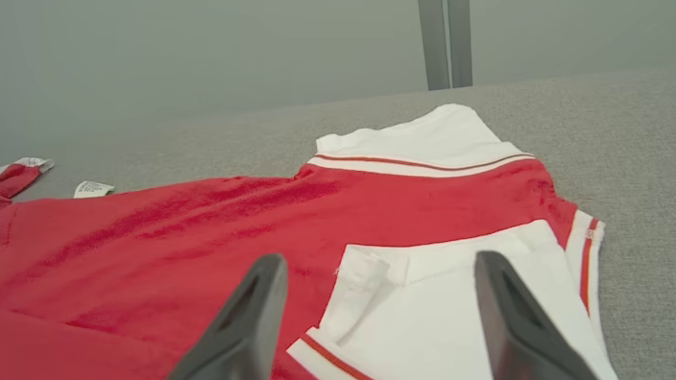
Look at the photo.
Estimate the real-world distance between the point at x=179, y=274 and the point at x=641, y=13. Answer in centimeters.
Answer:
About 73.7 cm
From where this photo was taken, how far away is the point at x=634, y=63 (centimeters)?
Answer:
About 72.5 cm
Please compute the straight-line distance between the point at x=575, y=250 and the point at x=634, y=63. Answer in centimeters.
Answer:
About 63.0 cm
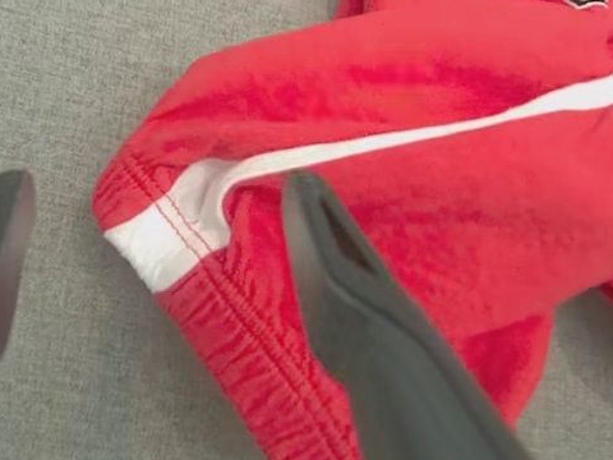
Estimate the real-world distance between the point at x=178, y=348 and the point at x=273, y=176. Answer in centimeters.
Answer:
About 6.5 cm
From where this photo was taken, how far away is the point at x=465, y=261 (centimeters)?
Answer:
About 17.7 cm
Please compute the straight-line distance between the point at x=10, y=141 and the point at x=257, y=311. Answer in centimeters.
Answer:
About 8.8 cm
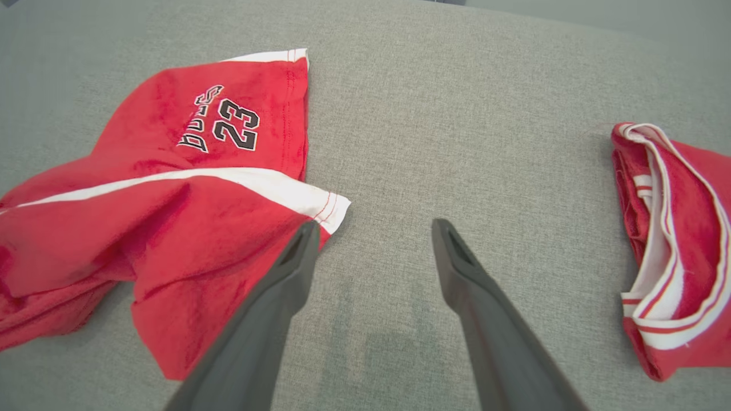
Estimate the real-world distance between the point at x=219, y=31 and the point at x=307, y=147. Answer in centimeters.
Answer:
About 18.8 cm
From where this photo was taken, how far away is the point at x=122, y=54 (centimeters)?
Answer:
About 28.8 cm
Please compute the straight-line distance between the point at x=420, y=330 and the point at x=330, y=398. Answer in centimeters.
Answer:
About 7.3 cm
